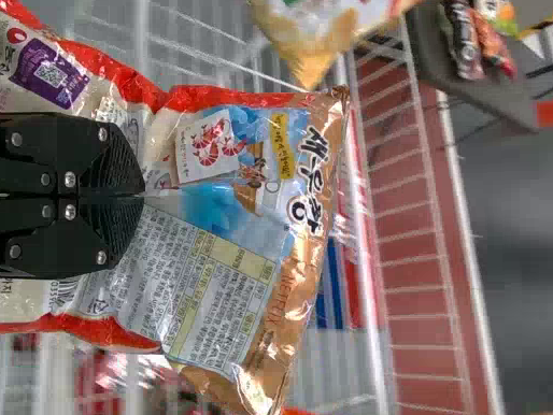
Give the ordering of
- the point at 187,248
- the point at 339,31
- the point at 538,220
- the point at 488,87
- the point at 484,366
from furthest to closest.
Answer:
the point at 538,220, the point at 484,366, the point at 488,87, the point at 339,31, the point at 187,248

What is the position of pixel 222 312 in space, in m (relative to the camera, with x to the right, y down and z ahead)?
(-0.023, 0.044, 0.181)

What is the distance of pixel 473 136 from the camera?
2.851 meters

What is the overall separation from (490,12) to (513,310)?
2.020 metres

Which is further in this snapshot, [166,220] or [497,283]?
[497,283]

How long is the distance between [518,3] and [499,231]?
1455 mm

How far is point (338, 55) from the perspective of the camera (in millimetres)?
468

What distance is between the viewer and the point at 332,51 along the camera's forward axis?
1.489ft

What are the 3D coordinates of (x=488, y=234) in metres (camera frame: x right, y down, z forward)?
(1.356, 0.175, 2.675)

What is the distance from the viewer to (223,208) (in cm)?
18.2

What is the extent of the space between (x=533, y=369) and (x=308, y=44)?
293.8 cm

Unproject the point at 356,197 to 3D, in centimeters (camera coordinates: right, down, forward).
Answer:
(9.0, -1.2, 47.7)

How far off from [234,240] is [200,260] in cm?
1.6

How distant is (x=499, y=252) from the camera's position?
270.9 centimetres

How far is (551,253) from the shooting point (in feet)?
10.353

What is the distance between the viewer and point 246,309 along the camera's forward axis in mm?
182

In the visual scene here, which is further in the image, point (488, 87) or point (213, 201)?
point (488, 87)

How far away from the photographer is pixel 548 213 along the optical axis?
3.278 m

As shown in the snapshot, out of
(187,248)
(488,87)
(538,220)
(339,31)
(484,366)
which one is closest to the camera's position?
(187,248)

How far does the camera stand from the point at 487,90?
1245mm

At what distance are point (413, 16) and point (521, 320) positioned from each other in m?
2.344

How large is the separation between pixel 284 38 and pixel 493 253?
8.674 feet

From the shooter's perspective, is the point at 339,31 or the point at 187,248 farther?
the point at 339,31
